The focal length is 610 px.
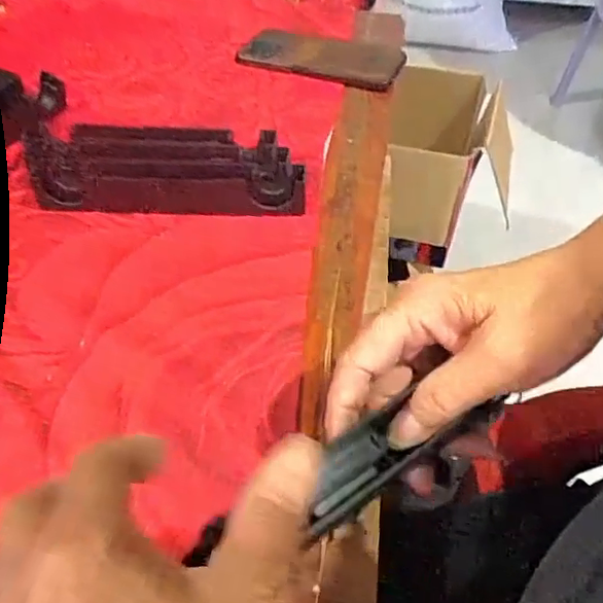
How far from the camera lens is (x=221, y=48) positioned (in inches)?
25.21

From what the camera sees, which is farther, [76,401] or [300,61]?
[300,61]

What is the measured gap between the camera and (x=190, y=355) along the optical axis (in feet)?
1.170

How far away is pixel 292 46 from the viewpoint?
0.620 meters

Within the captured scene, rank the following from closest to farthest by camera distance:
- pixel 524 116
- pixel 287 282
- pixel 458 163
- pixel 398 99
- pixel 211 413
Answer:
pixel 211 413
pixel 287 282
pixel 458 163
pixel 398 99
pixel 524 116

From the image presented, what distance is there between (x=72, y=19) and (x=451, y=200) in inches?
18.77

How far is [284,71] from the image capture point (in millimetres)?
600

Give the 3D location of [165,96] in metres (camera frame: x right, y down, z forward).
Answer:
(-0.129, -0.195, 0.577)

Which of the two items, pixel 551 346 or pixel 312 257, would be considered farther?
pixel 312 257

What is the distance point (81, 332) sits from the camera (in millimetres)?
364

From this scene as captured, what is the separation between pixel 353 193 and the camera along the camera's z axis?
0.472 meters

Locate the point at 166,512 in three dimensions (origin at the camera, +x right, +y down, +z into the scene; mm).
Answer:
(-65, 101, 291)

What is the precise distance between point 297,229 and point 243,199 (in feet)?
0.161

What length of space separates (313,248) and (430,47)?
4.803 ft

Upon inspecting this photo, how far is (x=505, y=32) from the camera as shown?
1.726m

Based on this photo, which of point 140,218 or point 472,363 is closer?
point 472,363

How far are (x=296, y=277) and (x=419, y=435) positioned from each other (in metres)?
0.167

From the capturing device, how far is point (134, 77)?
59.6 cm

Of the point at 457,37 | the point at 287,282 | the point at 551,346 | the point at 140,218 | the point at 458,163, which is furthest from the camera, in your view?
the point at 457,37

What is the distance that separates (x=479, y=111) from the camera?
872mm

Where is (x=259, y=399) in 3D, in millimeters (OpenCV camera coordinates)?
(-23, 54, 337)

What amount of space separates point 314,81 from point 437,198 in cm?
23.8

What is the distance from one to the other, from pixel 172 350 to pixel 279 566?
8.17 inches
